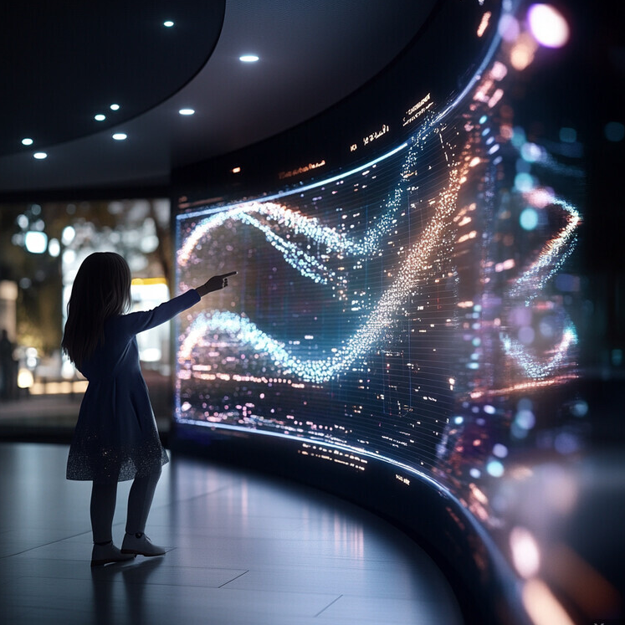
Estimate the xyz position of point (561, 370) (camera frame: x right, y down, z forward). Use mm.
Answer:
(601, 139, 1919)

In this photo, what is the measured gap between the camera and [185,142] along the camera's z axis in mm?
6533

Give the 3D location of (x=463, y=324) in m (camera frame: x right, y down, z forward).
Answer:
(0.58, 0.05, 3.08)

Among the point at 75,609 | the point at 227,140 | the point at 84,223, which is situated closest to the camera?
the point at 75,609

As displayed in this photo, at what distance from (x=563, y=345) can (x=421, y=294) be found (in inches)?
72.6

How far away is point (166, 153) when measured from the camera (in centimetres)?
695

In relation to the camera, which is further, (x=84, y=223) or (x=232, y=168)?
(x=84, y=223)

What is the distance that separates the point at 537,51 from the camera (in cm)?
211

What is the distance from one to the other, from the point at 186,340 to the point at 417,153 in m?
3.83

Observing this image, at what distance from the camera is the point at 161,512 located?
464cm

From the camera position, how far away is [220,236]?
21.9ft

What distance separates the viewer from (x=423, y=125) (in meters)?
3.74

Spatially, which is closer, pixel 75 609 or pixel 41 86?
pixel 75 609

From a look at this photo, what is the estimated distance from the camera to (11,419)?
8.81 metres

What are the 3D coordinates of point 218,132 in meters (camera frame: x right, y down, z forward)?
(-0.73, -1.41, 6.19)

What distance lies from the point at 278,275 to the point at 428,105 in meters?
2.41

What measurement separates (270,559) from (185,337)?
12.4ft

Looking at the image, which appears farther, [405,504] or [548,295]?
[405,504]

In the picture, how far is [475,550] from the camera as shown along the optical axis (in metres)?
2.82

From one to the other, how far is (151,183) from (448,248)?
5623mm

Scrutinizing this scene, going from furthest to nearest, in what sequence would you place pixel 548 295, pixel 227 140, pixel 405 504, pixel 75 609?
pixel 227 140 → pixel 405 504 → pixel 75 609 → pixel 548 295

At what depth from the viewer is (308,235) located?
5413 mm

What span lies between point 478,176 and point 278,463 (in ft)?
11.7
